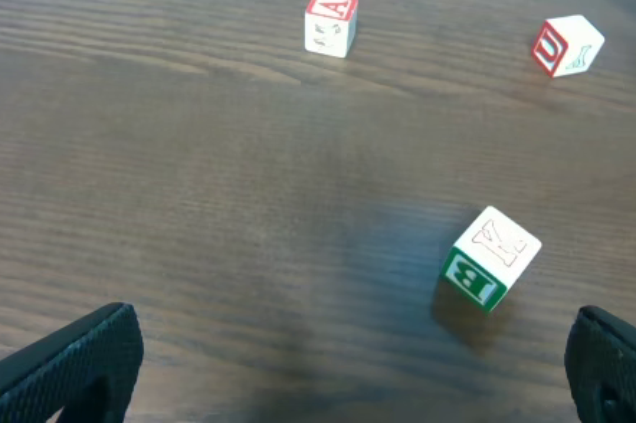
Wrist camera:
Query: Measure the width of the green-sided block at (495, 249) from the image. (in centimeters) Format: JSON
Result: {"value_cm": 2.8}
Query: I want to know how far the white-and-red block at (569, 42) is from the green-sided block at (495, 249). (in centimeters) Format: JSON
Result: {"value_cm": 17.8}
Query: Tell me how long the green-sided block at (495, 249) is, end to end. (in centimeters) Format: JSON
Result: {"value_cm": 3.9}
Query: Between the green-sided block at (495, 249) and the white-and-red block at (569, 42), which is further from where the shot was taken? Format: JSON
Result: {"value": "white-and-red block"}
